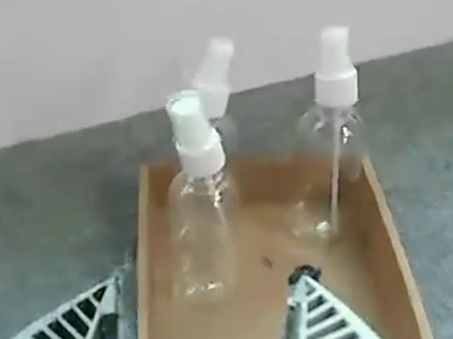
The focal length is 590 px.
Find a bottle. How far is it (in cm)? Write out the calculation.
Pixel: (201, 191)
Opposite edges: (169, 197), (238, 196)
Apparent span = sqrt((238 - 169)^2 + (197 - 196)^2) = 69 px
Actual span ≈ 3.9 cm
Distance from the camera = focal length * actual span / apparent span = 590 * 3.9 / 69 = 33.3 cm
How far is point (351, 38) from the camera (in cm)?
51.8
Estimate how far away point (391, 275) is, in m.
0.35
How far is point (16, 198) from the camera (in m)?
0.46
